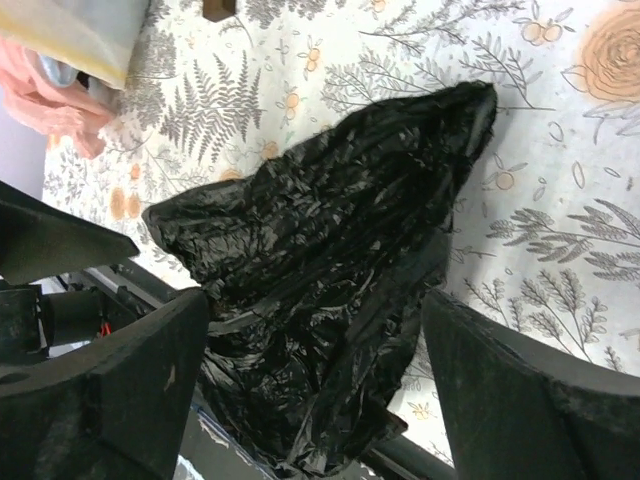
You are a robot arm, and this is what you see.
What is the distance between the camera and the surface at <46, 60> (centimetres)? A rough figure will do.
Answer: 43 cm
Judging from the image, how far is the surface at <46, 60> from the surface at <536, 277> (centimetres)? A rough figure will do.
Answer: 48 cm
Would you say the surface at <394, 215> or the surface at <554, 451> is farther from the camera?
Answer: the surface at <394, 215>
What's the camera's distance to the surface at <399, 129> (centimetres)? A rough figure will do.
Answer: 20 cm
